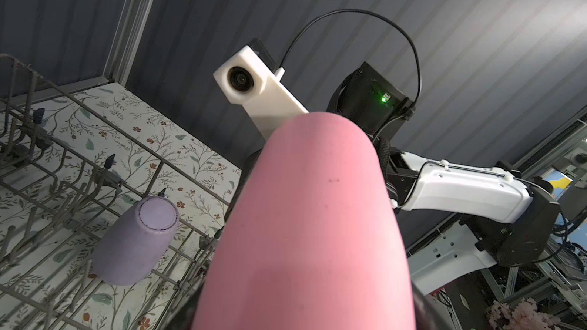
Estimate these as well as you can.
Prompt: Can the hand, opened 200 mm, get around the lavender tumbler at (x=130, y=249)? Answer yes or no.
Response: yes

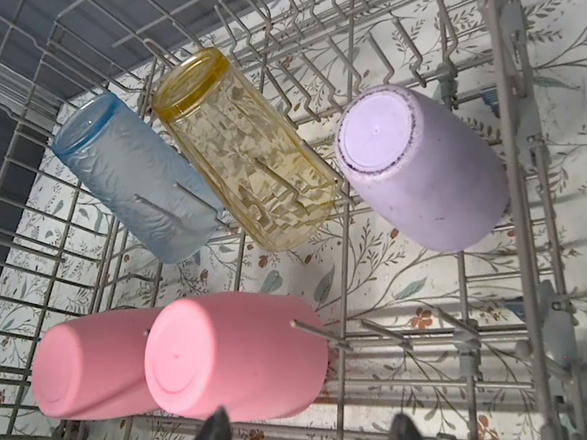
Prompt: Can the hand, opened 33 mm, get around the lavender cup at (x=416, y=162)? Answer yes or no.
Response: no

